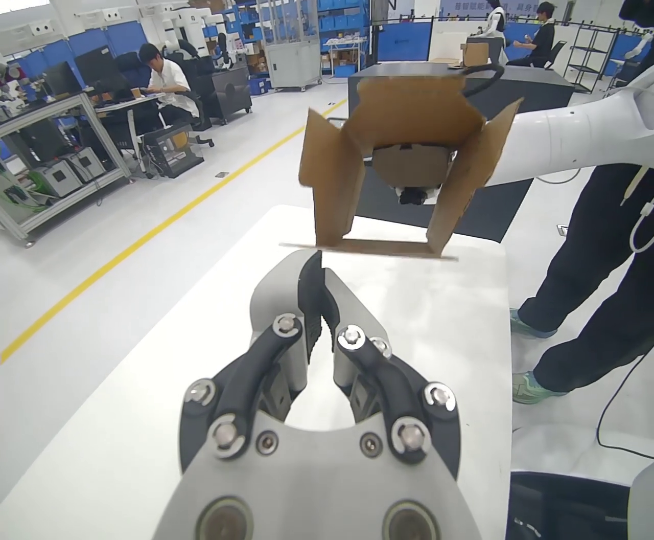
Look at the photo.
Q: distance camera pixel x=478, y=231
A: 42.3 inches
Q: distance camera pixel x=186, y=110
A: 109.0 inches
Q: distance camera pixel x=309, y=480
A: 2.1 inches
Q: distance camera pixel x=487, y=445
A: 11.2 inches
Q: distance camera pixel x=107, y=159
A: 97.7 inches
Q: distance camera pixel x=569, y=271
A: 28.6 inches
